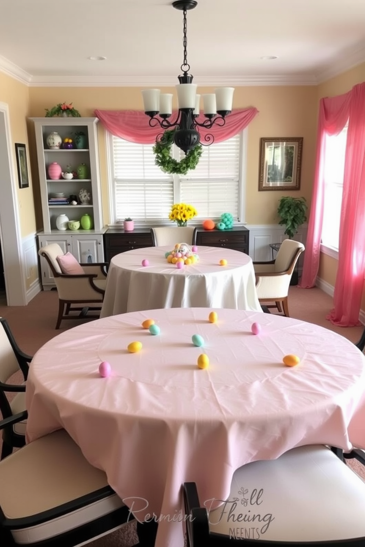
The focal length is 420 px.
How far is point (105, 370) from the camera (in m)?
1.679
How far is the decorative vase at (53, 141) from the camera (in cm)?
544.1
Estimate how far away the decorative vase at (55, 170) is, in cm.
556.2
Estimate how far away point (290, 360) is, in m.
1.743
